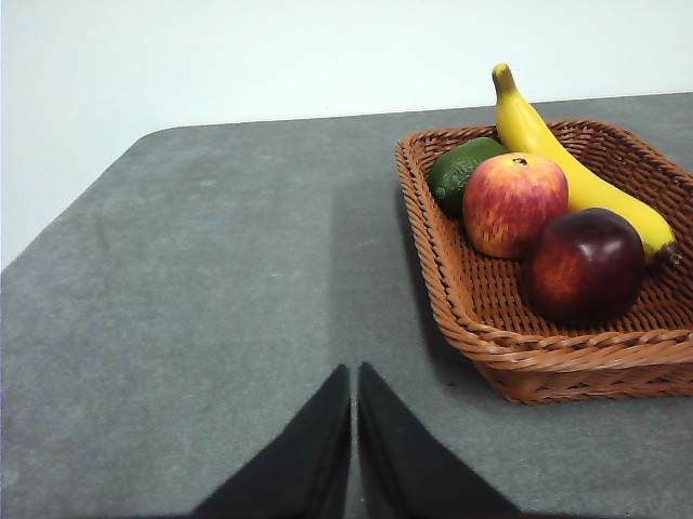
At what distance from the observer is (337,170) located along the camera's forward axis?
1.766 ft

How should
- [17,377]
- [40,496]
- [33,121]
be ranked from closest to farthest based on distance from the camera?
[40,496], [17,377], [33,121]

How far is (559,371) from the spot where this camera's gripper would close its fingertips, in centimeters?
11.8

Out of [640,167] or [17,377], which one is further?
[640,167]

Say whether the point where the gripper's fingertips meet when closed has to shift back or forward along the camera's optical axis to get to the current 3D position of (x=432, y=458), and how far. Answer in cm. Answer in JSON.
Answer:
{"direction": "back", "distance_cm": 4.5}

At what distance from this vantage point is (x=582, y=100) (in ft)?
2.315

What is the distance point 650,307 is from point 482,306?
0.100 meters

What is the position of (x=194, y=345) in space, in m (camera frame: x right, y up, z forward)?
(-0.101, -0.054, 0.310)

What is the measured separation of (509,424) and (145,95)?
0.637 meters

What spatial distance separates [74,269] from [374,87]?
0.456 meters

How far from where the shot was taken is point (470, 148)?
394 mm

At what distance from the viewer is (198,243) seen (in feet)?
1.371

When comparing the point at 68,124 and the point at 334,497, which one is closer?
the point at 334,497

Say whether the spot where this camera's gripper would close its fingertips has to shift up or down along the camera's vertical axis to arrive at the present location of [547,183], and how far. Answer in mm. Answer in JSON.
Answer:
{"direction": "up", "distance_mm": 79}

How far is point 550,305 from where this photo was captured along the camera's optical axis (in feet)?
0.894

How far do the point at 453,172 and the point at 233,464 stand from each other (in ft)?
0.854

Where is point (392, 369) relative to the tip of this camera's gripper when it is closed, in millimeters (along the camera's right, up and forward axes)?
(21, -33, 160)

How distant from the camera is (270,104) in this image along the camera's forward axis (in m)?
0.687

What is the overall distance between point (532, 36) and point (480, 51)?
2.74 inches

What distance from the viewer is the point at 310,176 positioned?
1.730 ft

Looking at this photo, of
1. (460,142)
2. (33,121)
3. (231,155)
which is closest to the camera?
(460,142)

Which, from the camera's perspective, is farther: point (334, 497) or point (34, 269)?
point (34, 269)

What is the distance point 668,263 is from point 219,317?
11.31 inches

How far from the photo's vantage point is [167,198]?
19.65 inches

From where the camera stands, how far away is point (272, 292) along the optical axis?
1.159 feet

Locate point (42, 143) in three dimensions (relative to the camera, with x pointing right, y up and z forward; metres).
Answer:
(-0.442, 0.166, 0.701)

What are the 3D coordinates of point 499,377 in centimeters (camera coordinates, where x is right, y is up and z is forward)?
(7.1, -5.8, 24.3)
